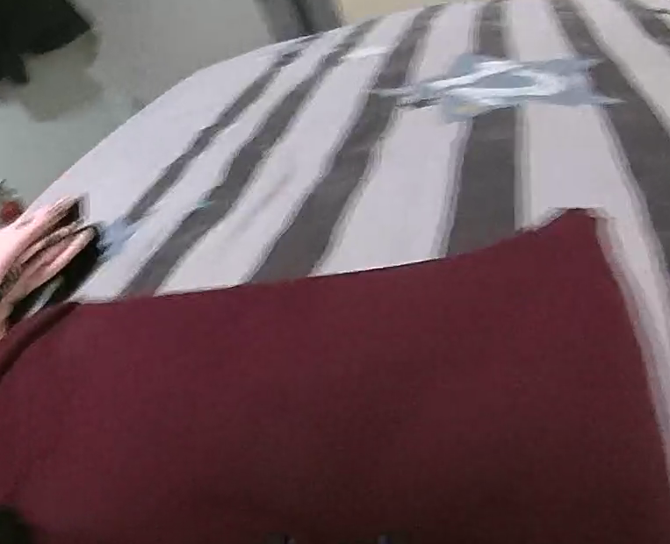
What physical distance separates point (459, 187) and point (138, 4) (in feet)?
7.769

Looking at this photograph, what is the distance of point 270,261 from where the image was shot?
0.301 meters

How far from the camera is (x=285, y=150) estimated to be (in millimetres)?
447

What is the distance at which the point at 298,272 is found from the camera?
283 millimetres

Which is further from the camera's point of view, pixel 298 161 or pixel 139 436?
pixel 298 161

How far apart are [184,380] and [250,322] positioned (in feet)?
0.111

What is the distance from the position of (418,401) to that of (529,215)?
0.509 ft

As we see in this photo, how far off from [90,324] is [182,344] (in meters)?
0.067

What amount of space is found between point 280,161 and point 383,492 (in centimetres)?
34.0

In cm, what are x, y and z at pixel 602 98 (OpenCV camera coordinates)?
(20.0, -14.5, 36.8)

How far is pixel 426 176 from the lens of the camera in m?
0.329

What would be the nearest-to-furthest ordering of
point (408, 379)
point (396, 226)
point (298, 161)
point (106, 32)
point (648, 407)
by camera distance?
point (648, 407) < point (408, 379) < point (396, 226) < point (298, 161) < point (106, 32)

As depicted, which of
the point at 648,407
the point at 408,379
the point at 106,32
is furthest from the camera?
the point at 106,32

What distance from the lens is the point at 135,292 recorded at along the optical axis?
13.06 inches

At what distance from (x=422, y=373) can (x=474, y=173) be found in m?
0.194

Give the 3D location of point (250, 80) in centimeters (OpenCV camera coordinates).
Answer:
(-11.9, -28.5, 75.1)

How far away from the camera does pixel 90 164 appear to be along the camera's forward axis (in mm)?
731

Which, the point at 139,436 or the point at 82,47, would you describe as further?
the point at 82,47

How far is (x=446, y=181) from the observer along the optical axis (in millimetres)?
317

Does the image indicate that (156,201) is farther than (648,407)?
Yes

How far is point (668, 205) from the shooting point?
239 millimetres

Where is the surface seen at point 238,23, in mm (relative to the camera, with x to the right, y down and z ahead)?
(-395, -1076, 2104)

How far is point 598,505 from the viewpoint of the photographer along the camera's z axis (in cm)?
10.5
